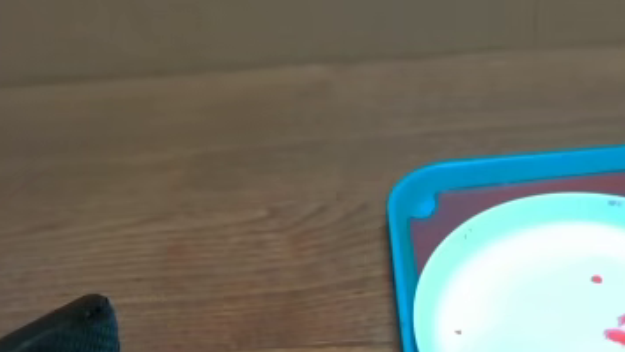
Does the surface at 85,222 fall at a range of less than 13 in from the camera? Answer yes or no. no
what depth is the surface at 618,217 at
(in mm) Close to 326 mm.
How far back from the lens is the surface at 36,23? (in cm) The surface at 36,23 sits about 64 cm away.
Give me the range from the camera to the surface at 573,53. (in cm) 57 cm or so.
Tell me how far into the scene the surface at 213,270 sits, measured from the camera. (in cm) Roughly 37 cm from the viewpoint.
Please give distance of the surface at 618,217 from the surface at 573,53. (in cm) Close to 30 cm.
